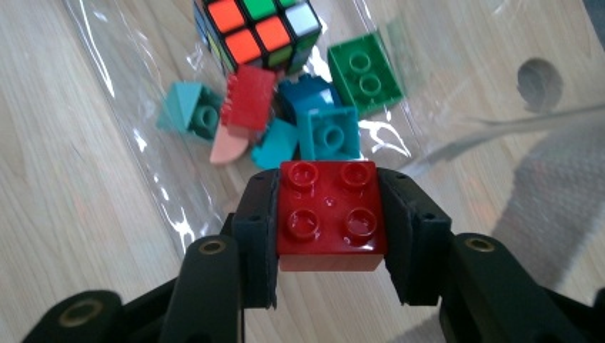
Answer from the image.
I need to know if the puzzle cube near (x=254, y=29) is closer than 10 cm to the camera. no
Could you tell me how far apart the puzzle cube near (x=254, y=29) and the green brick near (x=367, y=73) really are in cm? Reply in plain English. The distance of the puzzle cube near (x=254, y=29) from the green brick near (x=367, y=73) is about 7.5 cm.
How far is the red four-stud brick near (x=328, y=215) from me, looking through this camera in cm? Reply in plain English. The red four-stud brick near (x=328, y=215) lies at roughly 8.7 cm from the camera.
